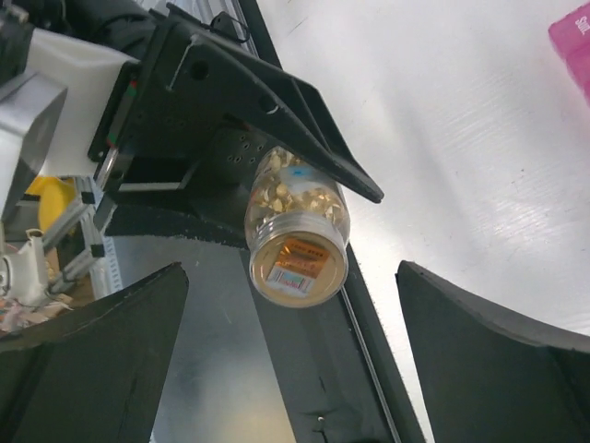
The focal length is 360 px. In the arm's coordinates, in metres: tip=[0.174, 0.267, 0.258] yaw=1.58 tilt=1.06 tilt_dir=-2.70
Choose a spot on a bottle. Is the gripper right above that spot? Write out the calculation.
Bottle: pixel (298, 219)
Spot straight below the gripper: (292, 268)
Error right in the picture ~ 0.006 m
Error up in the picture ~ 0.020 m
Picture right, in the arm's axes = (cos(yaw), sin(yaw)) = (cos(1.58), sin(1.58)) = (-0.009, 1.000)
Picture up, in the arm's axes = (-sin(yaw), cos(yaw)) = (-1.000, -0.009)
Move = error right * picture right + error up * picture up = 0.006 * (-0.009, 1.000) + 0.020 * (-1.000, -0.009) = (-0.020, 0.006) m
New position = tip + move = (0.174, 0.267) + (-0.020, 0.006) = (0.154, 0.273) m
Distance to move = sqrt((-0.020)**2 + 0.006**2) = 0.021 m
Lined up (within 0.02 m)? 0.021 >= 0.02, so no
